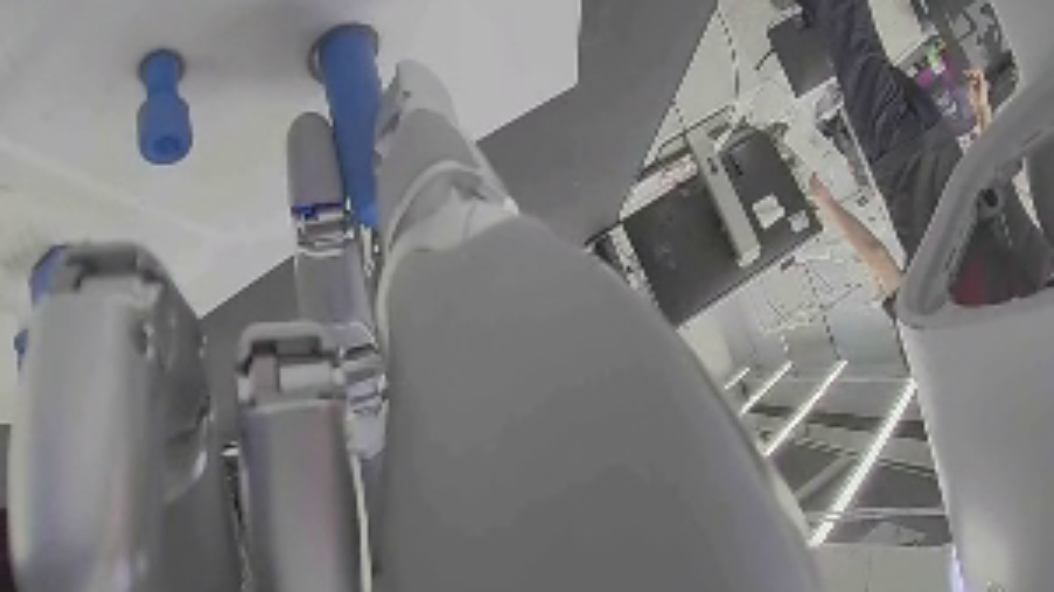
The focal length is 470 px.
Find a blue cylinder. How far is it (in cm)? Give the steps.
Pixel: (166, 117)
Opposite edges: (164, 50), (164, 162)
Size in pixels = 162 - 50 = 112 px
Real size: about 2.3 cm
Depth = focal length * real size / size in pixels = 470 * 2.3 / 112 = 9.7 cm
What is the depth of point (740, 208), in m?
1.240
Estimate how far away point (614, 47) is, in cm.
22.3
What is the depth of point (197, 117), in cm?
11.8
